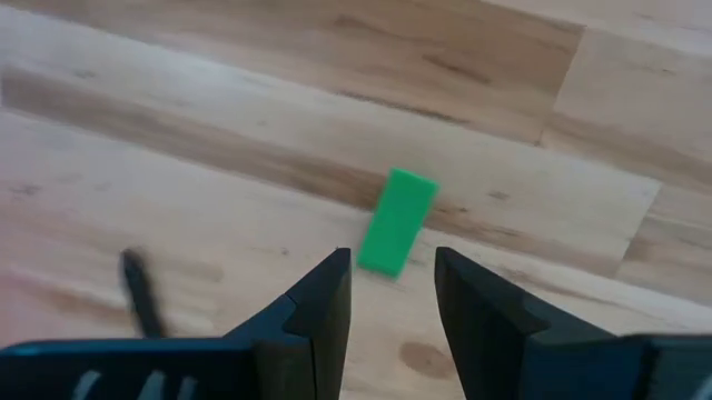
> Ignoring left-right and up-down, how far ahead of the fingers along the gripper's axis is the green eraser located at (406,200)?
4.3 cm.
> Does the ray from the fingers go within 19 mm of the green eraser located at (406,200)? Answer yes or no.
yes
